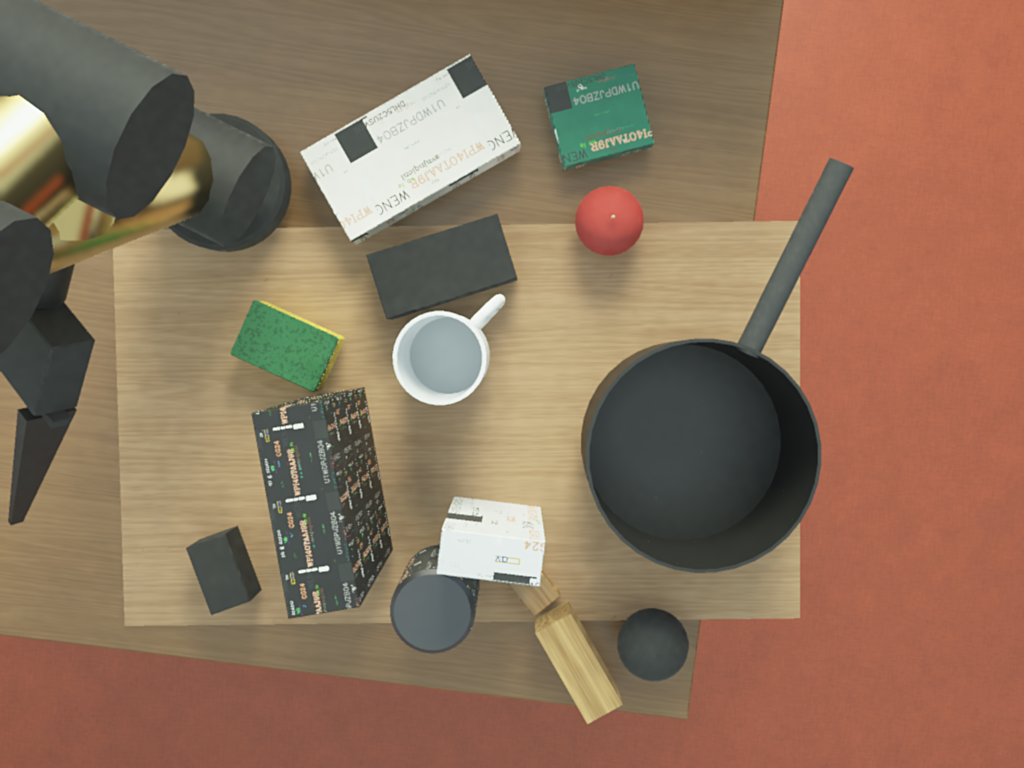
Query: What's the camera's distance to the block at pixel [577, 662]?
A. 72.1 inches B. 36.9 inches
Result: B
Query: What's the straight distance from the block at pixel [577, 662] over to the box at pixel [598, 117]?
A. 19.8 inches B. 6.9 inches C. 4.0 inches D. 11.7 inches
Result: A
Query: What distance separates the surface at [562, 667] from the camera?
A. 19.8 inches B. 36.9 inches C. 10.7 inches
Result: B
